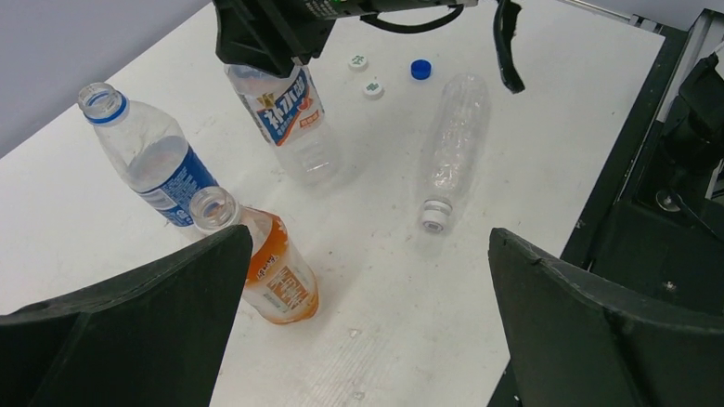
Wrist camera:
Input: If I'm looking into the lens and want the plain bottle @ x=453, y=143 moved next to the orange bottle @ x=269, y=271, do I move it to my left or right?
Options: right | left
Output: right
Input: To pass between the short bottle @ x=289, y=113 and the plain bottle @ x=453, y=143 without going around either, which side of the plain bottle @ x=453, y=143 should the fingers skim past, left or right?
Options: right | left
Output: left
Input: Which edge of the orange bottle @ x=269, y=271, right or left as the camera sees it, should a person grab to hold it at the end farthest from the gripper?
Options: right | left
Output: left
